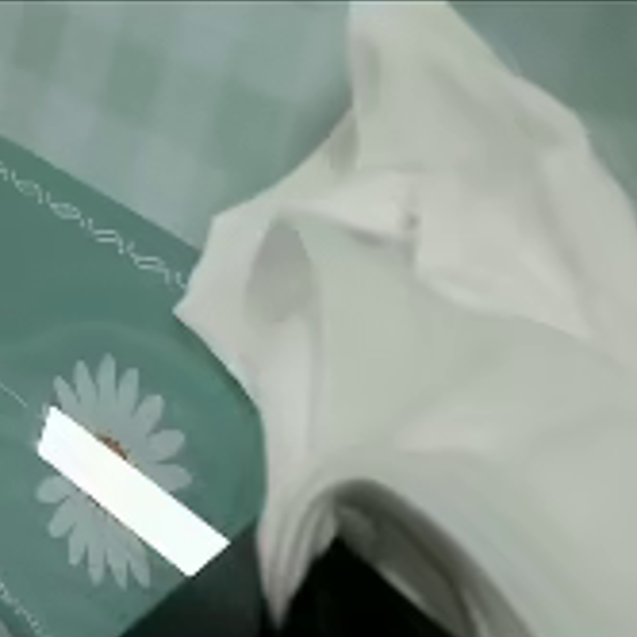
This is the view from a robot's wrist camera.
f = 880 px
distance camera to pixel (519, 55): 32.9 centimeters.
further back: pixel (209, 86) or pixel (623, 55): Pixel (209, 86).
distance from camera to pixel (262, 105): 39.8 centimeters.
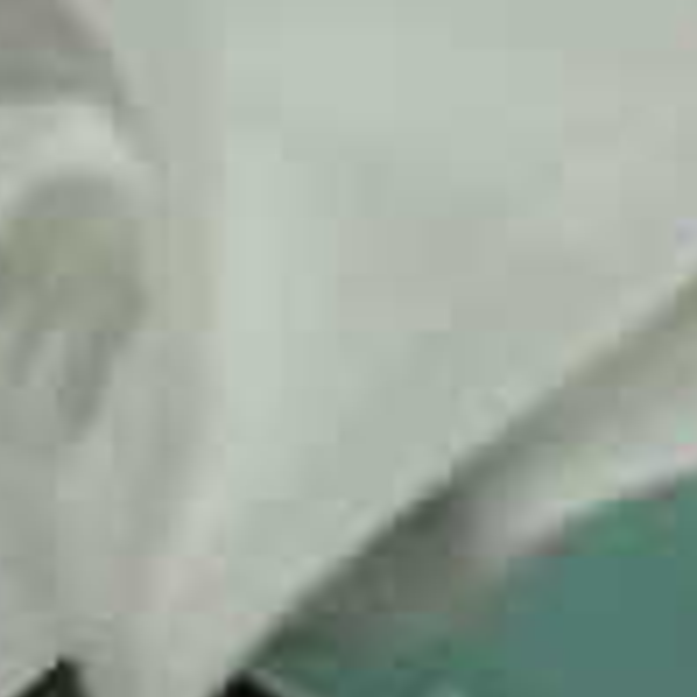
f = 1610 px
distance camera to pixel (651, 630): 33.7 centimeters.
distance from camera to pixel (425, 665): 35.2 centimeters.
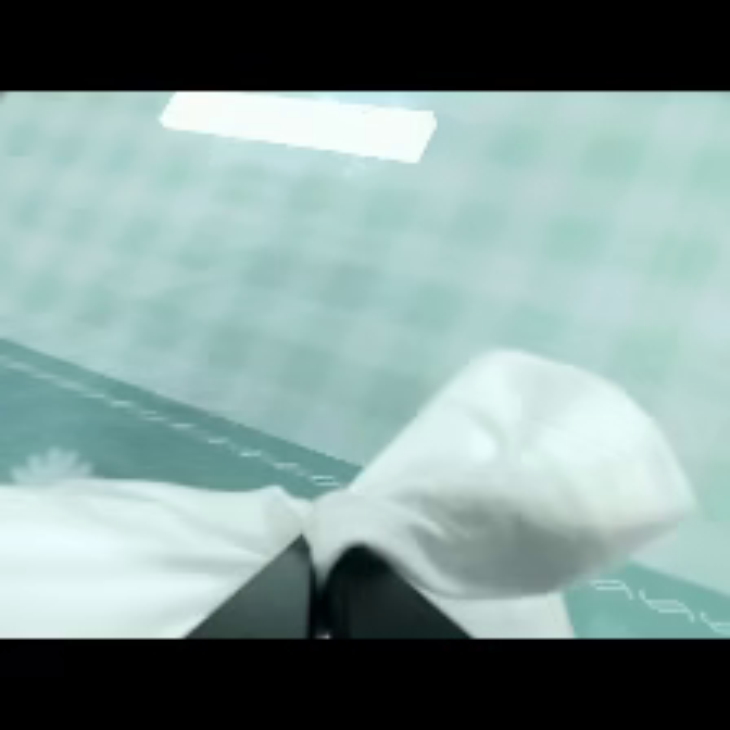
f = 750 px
distance camera to pixel (415, 118): 64.4 centimeters.
distance from camera to pixel (327, 138): 66.8 centimeters.
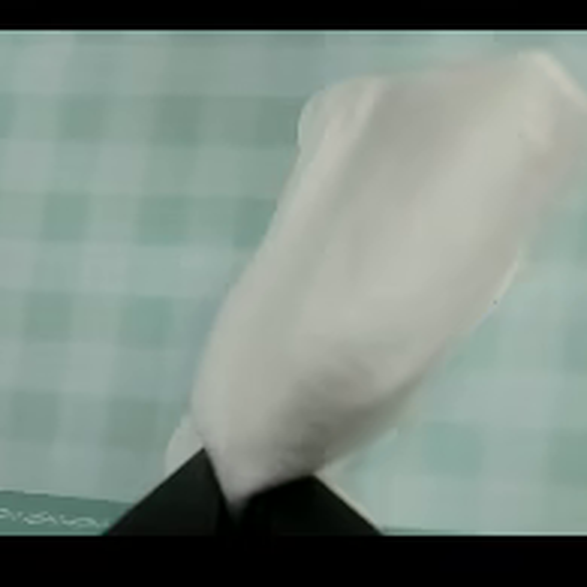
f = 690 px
distance camera to pixel (419, 483): 49.2 centimeters.
distance from camera to pixel (106, 251): 52.8 centimeters.
